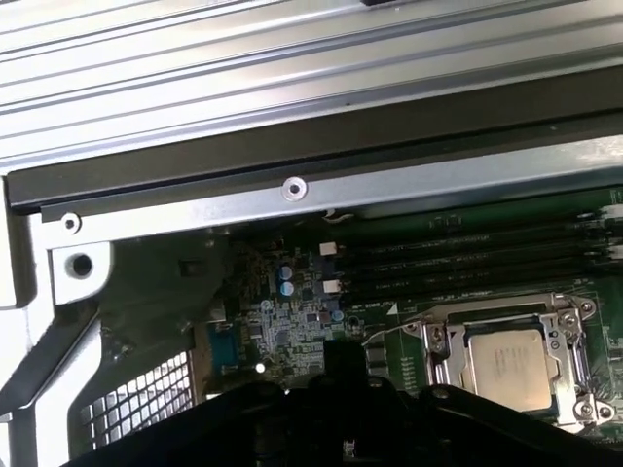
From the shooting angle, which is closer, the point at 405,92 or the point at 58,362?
the point at 58,362

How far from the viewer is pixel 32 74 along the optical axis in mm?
273

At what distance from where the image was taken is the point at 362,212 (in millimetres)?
214

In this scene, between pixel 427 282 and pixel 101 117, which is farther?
pixel 101 117

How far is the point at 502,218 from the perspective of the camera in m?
0.21

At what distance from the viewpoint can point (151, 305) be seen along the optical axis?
0.12 metres

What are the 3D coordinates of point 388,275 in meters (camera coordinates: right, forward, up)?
(0.043, 0.219, -0.021)

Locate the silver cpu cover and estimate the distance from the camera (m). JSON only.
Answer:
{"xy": [443, 354], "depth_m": 0.210}

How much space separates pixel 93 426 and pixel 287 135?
0.388 feet

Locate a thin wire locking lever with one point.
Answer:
(385, 332)

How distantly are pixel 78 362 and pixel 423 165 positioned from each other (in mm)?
97

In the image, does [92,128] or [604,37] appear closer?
[604,37]

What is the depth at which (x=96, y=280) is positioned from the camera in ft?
0.27

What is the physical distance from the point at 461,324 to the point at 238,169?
0.17m

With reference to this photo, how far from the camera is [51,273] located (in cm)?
8.5

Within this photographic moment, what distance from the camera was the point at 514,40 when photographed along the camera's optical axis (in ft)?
0.77

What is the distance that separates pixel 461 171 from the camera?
2.89 inches

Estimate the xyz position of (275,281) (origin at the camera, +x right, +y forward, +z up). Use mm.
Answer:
(-22, 228, -26)
